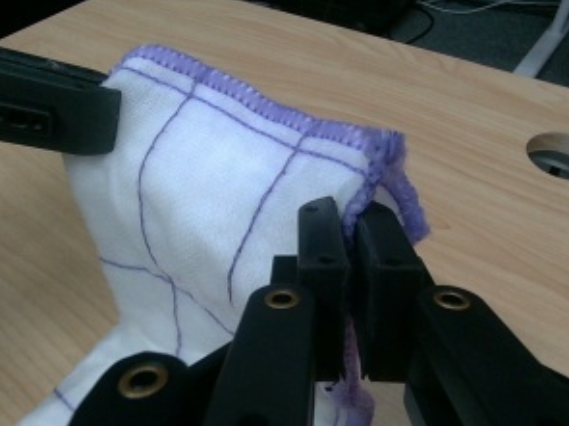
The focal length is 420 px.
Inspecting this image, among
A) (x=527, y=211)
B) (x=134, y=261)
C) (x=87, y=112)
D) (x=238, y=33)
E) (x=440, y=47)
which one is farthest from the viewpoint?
(x=440, y=47)

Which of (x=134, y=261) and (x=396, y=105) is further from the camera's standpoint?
(x=396, y=105)

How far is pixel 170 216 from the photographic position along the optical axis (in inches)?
4.64

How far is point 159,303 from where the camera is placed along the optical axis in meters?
0.18

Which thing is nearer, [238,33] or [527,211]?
[527,211]

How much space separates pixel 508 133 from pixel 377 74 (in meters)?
0.12

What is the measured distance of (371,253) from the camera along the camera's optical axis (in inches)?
3.06

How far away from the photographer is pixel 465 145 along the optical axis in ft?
0.97

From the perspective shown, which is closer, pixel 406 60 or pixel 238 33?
pixel 406 60

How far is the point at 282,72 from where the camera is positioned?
1.248ft

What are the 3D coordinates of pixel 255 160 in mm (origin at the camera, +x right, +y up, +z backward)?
(-7, 13, -109)

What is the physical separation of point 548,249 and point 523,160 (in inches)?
2.97

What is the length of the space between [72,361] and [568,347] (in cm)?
24.6

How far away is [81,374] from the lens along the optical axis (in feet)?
0.67

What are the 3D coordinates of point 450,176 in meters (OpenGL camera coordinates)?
(0.111, 0.025, -0.277)

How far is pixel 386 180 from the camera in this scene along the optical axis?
0.10m

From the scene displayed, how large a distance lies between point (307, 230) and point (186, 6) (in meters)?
0.49

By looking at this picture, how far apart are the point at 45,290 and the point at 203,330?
12.9 centimetres

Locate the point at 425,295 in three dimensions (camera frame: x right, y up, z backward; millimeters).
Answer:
(24, -14, -70)

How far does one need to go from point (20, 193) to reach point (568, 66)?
5.394 ft

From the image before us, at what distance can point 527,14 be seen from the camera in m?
1.63

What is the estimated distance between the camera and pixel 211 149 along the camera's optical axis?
0.12 m

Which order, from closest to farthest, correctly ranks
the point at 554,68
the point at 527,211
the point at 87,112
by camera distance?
the point at 87,112 < the point at 527,211 < the point at 554,68
